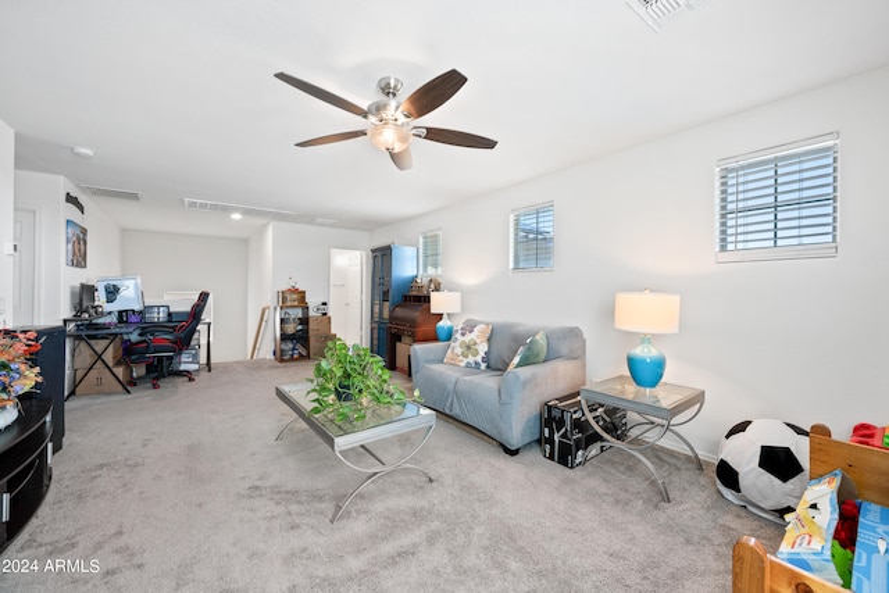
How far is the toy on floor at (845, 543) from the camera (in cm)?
102.7
